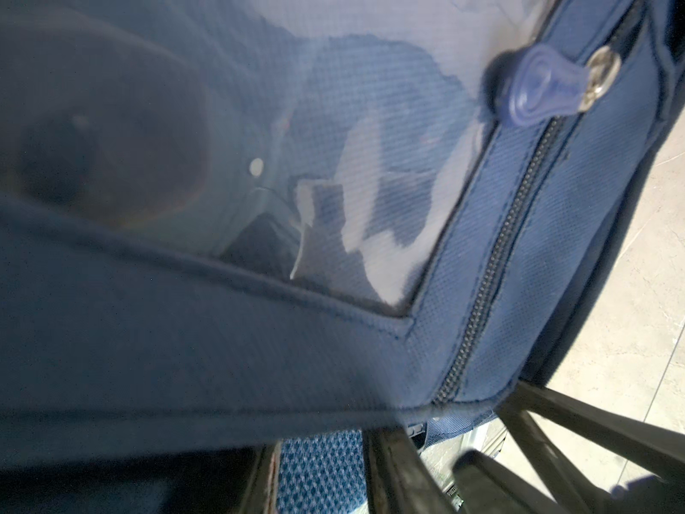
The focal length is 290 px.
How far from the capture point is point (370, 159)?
0.064 metres

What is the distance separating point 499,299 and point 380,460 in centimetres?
6.5

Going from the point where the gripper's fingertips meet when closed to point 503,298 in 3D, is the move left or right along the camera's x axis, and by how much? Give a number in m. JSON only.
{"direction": "right", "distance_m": 0.064}

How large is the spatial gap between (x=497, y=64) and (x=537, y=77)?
1.0 centimetres

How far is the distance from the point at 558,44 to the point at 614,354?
73.2 centimetres

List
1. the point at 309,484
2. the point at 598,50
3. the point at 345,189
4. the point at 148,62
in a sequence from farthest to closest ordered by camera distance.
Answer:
the point at 309,484 > the point at 598,50 > the point at 345,189 > the point at 148,62

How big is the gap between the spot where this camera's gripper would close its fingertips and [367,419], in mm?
22

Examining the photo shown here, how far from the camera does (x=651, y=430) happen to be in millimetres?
122

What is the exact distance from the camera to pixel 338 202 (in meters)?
0.065

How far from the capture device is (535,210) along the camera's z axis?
0.098m

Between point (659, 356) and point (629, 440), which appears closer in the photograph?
point (629, 440)

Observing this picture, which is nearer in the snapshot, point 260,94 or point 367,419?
point 260,94

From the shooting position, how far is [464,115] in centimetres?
7.2

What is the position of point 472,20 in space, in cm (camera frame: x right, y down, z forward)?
(2.8, -4.8, 6.3)

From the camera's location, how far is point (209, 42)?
1.73 inches

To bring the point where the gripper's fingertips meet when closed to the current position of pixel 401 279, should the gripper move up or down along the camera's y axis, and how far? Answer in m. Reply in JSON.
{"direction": "up", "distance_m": 0.042}

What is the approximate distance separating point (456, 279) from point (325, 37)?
0.232 ft

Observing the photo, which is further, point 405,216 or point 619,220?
point 619,220

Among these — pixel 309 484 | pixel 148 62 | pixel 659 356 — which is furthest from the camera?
pixel 659 356

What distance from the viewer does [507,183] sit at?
88mm

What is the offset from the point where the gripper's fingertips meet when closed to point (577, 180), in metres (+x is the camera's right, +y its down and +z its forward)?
(0.090, -0.072, 0.011)

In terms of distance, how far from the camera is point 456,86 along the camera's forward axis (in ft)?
0.220

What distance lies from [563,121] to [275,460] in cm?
12.4

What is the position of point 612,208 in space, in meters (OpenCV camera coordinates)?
(0.120, -0.021, 0.138)

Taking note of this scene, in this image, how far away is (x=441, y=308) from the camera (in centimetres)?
9.3

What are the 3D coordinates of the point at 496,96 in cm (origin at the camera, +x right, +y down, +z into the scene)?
(3.8, -3.7, 7.2)

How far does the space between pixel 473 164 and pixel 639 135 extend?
0.092m
